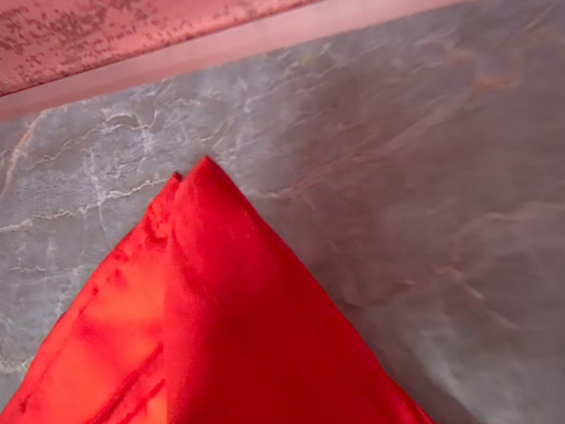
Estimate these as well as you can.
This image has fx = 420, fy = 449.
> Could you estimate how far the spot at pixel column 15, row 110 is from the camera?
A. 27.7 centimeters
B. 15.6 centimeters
A
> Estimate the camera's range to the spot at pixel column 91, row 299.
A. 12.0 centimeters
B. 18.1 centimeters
B
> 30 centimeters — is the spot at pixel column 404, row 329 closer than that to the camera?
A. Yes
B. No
A
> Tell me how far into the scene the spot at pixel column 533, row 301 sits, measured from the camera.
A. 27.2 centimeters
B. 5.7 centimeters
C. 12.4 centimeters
C
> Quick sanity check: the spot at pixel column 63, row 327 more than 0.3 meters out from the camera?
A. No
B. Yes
A
